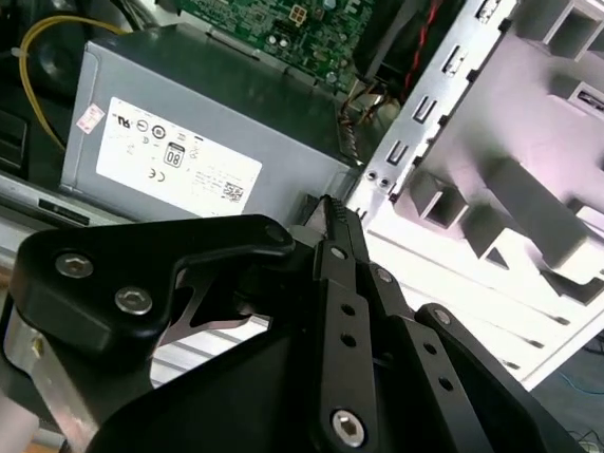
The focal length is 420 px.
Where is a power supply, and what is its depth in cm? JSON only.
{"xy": [193, 148], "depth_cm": 20.8}
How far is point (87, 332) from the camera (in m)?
0.07
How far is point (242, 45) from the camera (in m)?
0.32
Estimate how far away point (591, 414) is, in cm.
179.0
